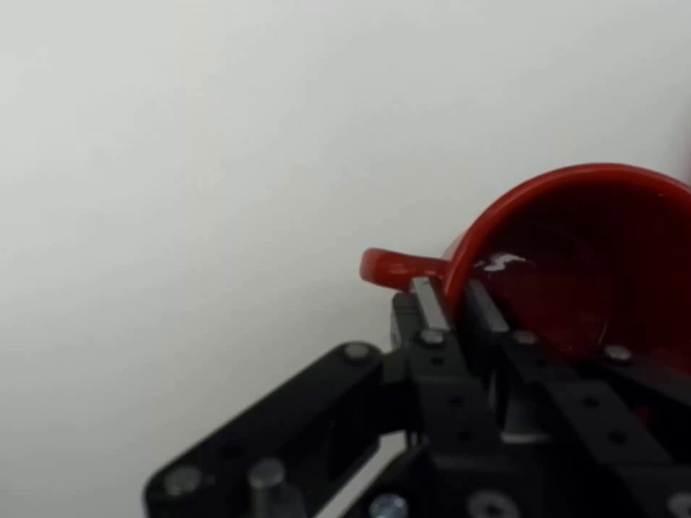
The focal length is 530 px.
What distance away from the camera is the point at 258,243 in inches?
11.42

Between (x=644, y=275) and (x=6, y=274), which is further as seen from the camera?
(x=6, y=274)

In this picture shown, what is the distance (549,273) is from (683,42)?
15.6 cm

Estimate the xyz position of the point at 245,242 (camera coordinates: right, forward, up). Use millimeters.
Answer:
(-55, 290, 9)

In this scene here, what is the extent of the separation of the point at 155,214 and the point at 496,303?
0.207 metres

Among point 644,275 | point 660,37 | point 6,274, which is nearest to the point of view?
point 644,275

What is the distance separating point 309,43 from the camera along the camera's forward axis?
0.932ft

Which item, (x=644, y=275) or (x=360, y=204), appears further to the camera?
(x=360, y=204)

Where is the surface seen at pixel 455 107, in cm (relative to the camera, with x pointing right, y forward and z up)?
(5.9, 28.2, 8.1)

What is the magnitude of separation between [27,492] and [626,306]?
0.329 m

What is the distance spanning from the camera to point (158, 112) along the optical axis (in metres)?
0.289

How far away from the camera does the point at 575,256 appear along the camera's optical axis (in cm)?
22.3

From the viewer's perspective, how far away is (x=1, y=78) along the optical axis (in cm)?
29.3

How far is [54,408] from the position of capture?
30.0cm

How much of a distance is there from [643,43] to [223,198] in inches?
9.33

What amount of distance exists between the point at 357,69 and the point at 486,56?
0.069m

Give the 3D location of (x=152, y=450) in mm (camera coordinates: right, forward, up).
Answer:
(-109, 298, -108)

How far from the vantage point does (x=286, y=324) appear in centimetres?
29.1

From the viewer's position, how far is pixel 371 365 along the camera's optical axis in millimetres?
115

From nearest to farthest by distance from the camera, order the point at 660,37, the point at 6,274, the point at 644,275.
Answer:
the point at 644,275 < the point at 660,37 < the point at 6,274

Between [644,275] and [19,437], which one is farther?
[19,437]

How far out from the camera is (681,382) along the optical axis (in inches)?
4.41

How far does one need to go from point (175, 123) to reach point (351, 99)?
97mm
